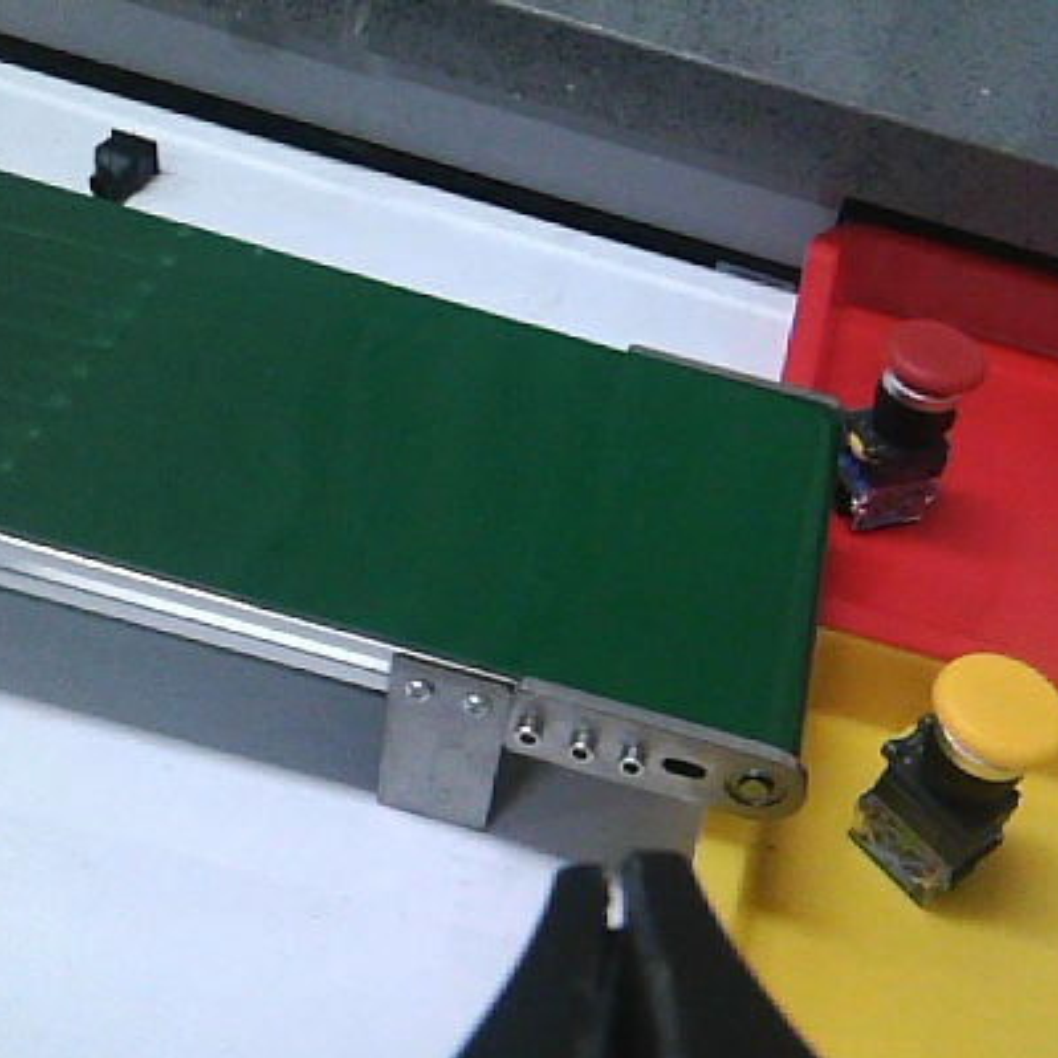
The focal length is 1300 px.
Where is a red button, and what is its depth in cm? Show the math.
Pixel: (937, 359)
Endpoints: (889, 359), (985, 359)
Apparent size = 985 - 889 = 96 px
True size ≈ 3.5 cm
Distance from the camera = focal length × true size / apparent size = 1300 × 3.5 / 96 = 47.4 cm
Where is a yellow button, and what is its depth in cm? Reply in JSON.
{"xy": [1003, 714], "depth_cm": 35.4}
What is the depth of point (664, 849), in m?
0.399
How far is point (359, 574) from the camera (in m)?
0.355
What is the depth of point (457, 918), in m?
0.370
